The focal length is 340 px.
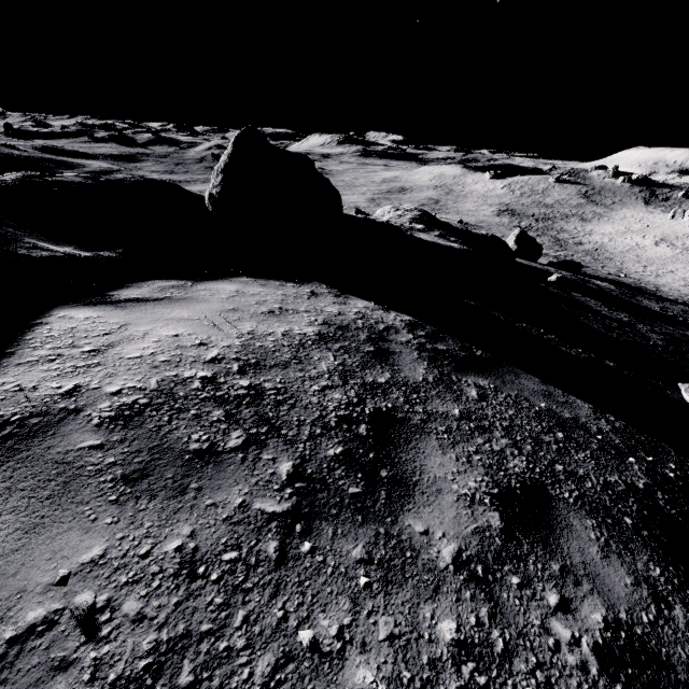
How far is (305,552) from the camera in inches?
56.2

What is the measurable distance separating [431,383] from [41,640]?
312cm

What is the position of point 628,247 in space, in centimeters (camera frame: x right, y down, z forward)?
(4972, -1707, 6038)

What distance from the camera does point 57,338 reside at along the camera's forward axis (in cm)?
271

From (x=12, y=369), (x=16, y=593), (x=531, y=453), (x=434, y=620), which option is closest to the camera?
(x=16, y=593)

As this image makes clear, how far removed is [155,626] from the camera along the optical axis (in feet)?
3.91

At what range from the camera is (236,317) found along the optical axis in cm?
381

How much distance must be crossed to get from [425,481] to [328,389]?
3.49 ft

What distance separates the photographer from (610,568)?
6.59ft

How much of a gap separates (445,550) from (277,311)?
10.6ft

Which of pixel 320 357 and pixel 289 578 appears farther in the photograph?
pixel 320 357

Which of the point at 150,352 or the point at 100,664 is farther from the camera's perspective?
the point at 150,352

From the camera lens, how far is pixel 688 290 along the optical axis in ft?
119

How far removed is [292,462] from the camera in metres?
2.04

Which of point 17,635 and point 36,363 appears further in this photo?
point 36,363

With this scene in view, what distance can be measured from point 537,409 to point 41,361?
170 inches

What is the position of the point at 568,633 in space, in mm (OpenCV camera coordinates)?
(1036, 1334, 1590)

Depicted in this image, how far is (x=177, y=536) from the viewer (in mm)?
1476

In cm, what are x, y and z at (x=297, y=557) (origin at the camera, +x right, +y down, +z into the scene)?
(-21, 95, 155)

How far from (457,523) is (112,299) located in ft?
13.1

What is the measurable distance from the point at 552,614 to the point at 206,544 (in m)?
1.66

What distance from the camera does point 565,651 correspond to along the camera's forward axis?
4.96 feet

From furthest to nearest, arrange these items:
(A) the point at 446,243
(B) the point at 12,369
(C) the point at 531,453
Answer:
1. (A) the point at 446,243
2. (C) the point at 531,453
3. (B) the point at 12,369
